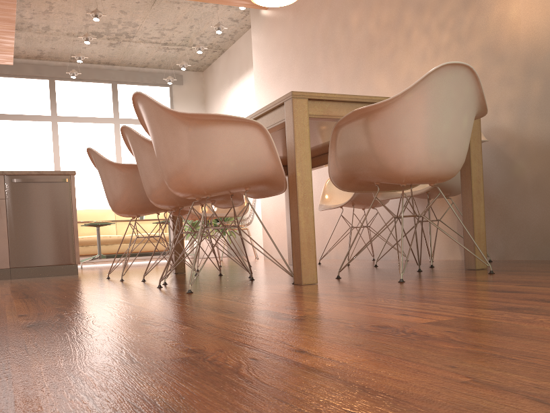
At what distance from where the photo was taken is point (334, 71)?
5.56 meters

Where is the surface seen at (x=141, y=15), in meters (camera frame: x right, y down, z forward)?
(-1.83, -2.61, 8.42)

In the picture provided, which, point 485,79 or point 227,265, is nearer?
point 485,79

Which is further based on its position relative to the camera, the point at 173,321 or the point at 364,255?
the point at 364,255

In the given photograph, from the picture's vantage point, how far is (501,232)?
3.73 metres

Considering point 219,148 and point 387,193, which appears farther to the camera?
point 387,193

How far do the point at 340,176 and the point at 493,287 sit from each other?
1.02m

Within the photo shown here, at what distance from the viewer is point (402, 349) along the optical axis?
95 cm

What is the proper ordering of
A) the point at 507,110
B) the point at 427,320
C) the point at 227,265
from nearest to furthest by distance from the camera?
the point at 427,320 → the point at 507,110 → the point at 227,265

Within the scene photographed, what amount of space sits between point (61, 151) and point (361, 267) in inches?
300

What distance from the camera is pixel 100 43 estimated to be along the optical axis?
9395 millimetres

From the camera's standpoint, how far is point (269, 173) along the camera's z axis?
2.59 meters

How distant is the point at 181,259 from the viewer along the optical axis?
4.30 metres

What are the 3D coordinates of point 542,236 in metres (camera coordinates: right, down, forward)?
(1.56, 0.18, 3.45)

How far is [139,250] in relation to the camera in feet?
28.2

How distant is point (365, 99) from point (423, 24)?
80.5 inches

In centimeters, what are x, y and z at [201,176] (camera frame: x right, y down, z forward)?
(-31, -12, 251)

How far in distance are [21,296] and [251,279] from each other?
43.3 inches

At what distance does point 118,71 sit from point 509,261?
8.56 metres

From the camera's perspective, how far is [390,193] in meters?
3.72

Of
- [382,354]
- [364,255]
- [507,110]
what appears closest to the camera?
[382,354]

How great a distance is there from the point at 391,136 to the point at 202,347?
162cm

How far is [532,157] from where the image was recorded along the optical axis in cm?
353
